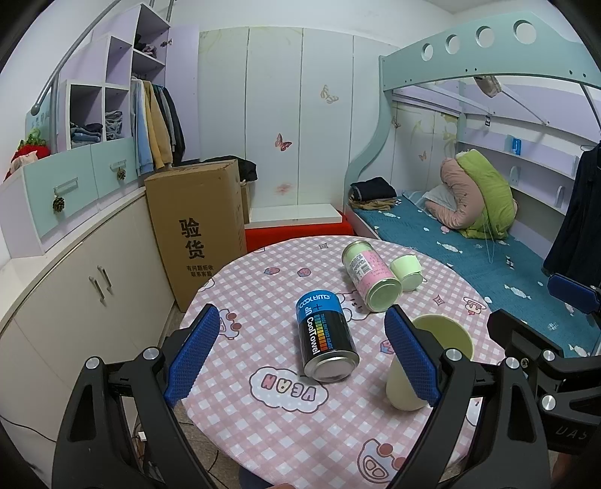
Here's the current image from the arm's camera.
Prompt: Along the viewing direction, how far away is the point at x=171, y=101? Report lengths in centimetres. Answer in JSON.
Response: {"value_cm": 114.5}

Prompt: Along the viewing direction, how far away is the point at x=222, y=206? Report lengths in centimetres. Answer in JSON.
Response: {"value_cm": 101.7}

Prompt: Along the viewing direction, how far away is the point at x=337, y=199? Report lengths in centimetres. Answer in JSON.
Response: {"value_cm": 185.8}

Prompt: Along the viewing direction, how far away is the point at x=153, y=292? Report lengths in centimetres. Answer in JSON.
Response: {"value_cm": 98.9}

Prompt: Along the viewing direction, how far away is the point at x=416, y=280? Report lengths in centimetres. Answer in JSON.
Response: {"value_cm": 38.4}

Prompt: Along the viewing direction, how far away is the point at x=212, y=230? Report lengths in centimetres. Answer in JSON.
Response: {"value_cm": 106.6}

